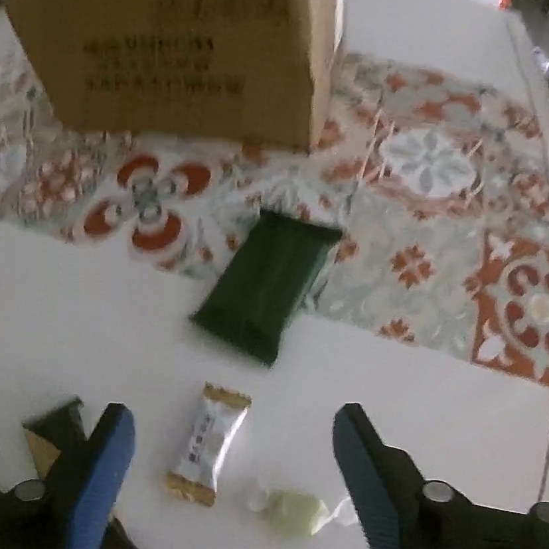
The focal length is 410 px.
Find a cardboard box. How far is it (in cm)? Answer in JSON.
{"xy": [182, 36], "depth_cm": 21.3}
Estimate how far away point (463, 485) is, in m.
0.17
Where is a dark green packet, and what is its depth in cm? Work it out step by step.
Location: (268, 285)
Edge pixels: (231, 259), (304, 299)
Size in pixels = √((304 − 231)² + (299 − 259)²) = 83 px
True size ≈ 4.8 cm
Distance from the camera = focal length × true size / size in pixels = 410 × 4.8 / 83 = 23.7 cm
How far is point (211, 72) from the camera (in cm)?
23.4
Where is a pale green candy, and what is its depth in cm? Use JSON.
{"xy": [298, 511], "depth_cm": 16.6}
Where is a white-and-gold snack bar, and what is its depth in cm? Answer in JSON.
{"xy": [208, 445], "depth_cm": 18.6}
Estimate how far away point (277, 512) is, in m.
0.17
